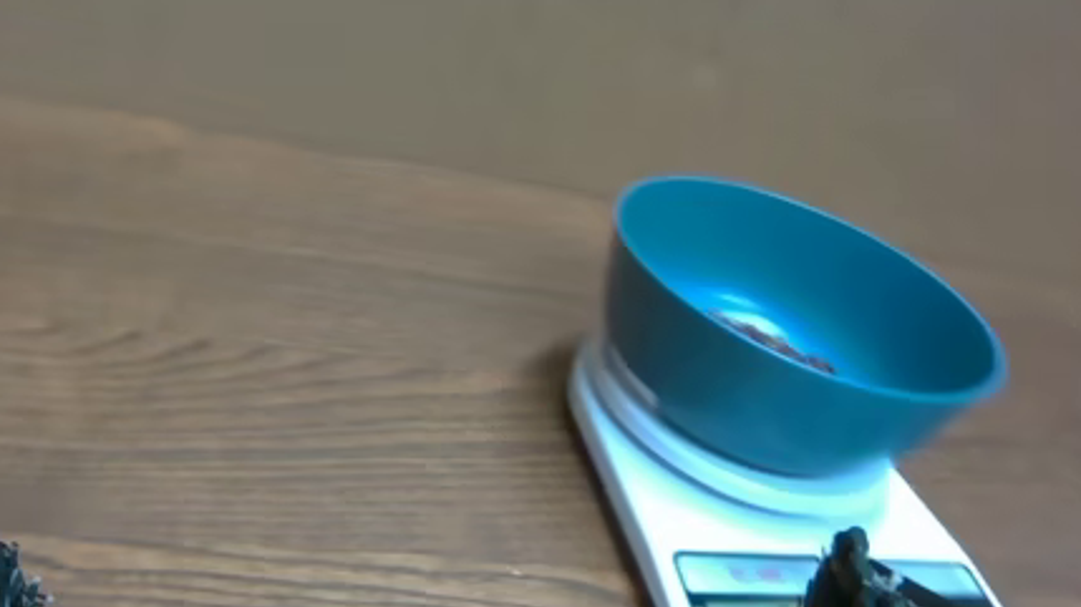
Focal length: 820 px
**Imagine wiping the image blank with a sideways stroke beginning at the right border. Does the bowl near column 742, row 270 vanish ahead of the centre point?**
yes

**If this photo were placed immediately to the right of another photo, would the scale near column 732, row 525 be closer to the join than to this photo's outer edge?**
no

